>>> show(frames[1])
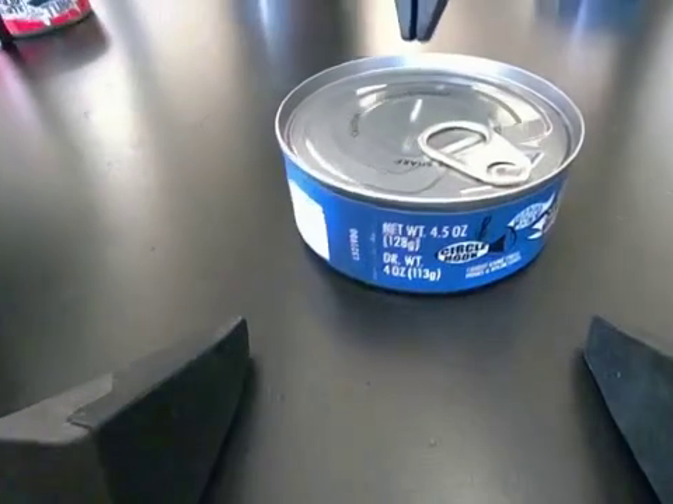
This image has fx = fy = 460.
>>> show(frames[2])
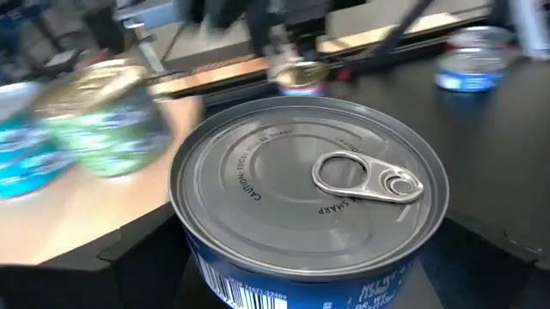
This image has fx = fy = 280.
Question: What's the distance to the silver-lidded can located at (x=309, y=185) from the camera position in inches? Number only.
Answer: 3.3

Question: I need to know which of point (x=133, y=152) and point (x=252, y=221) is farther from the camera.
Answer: point (x=133, y=152)

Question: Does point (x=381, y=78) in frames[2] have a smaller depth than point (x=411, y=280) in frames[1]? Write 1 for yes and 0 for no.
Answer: 0

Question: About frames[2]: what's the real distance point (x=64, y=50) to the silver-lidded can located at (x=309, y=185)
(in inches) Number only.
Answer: 192.8

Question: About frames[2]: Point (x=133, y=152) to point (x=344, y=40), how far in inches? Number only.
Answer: 22.5

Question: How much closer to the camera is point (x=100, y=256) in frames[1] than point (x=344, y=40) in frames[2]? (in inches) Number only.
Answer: 19.6

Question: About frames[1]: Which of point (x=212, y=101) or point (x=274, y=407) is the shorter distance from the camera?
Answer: point (x=274, y=407)

